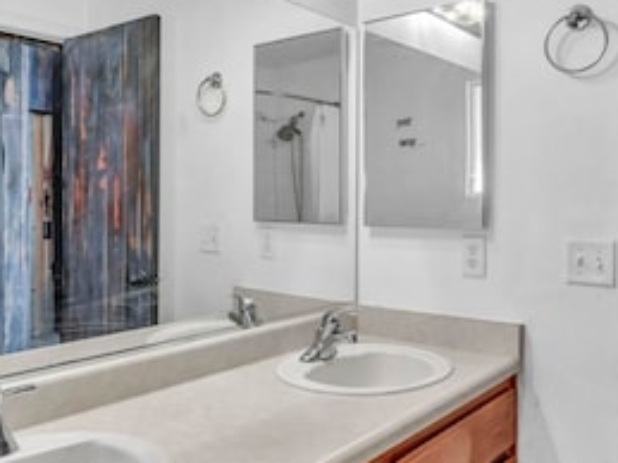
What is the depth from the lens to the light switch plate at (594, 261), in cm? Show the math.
Opposite edges: (566, 264), (617, 264)
Actual span across the view ≈ 13.1 cm
Apparent span = 617 - 566 = 51 px
Focal length ≈ 660 px
Depth = focal length · actual span / apparent span = 660 · 13.1 / 51 = 169.5 cm
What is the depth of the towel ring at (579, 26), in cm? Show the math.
Opposite edges: (577, 4), (577, 78)
Actual span across the view ≈ 19.1 cm
Apparent span = 78 - 4 = 74 px
Depth = focal length · actual span / apparent span = 660 · 19.1 / 74 = 170.4 cm
